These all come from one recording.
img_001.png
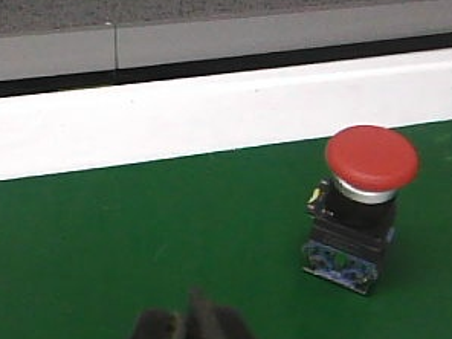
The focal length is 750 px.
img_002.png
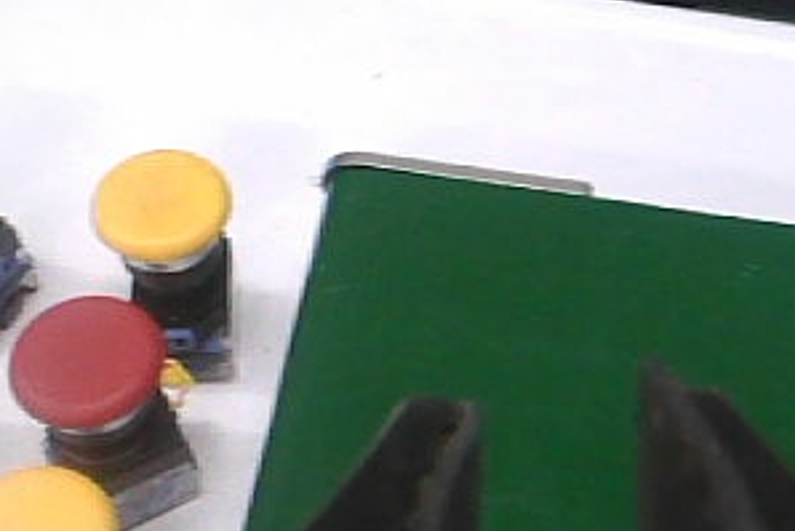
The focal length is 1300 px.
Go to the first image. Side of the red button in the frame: right.
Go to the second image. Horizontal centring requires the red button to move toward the right.
